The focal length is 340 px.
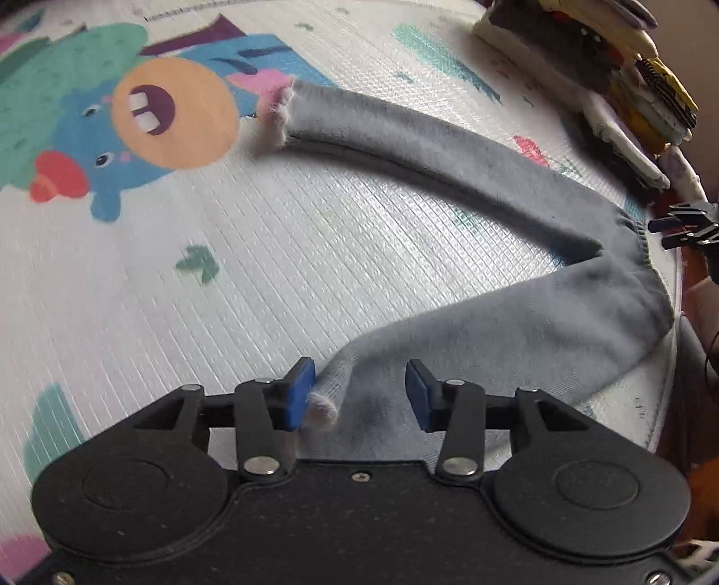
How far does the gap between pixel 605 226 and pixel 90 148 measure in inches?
19.96

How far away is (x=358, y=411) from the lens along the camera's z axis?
0.164 metres

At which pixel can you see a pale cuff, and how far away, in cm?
(285, 111), 23.5 cm

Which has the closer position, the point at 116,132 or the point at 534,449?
the point at 534,449

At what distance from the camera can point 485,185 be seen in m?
0.271

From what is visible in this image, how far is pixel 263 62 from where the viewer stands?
10.55 inches

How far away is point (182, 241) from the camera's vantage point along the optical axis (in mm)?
177

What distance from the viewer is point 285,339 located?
17.8cm

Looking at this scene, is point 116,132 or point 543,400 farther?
point 116,132

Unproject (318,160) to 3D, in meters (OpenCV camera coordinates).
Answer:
(-0.031, -0.097, 0.236)

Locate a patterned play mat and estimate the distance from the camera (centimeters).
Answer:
(225, 270), 18.1 centimeters

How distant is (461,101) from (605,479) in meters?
0.421

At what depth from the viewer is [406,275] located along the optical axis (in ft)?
0.725

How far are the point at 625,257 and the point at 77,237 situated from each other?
0.508 m

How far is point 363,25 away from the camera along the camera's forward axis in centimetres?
37.7

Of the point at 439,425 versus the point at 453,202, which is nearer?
the point at 439,425

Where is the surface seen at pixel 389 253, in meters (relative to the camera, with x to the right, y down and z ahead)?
(0.019, -0.025, 0.223)

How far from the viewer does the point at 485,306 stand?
206 millimetres

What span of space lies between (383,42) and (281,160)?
296mm
